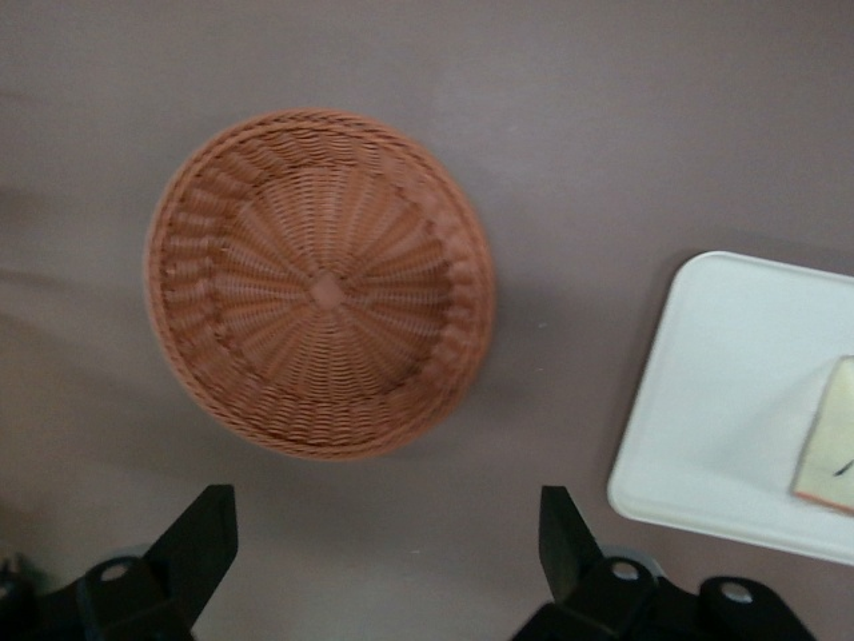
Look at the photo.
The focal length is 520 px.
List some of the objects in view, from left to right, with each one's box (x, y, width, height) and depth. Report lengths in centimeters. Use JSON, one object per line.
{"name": "brown wicker basket", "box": [145, 110, 350, 349], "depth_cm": 46.6}
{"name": "white plastic tray", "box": [608, 252, 246, 313], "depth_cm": 46.4}

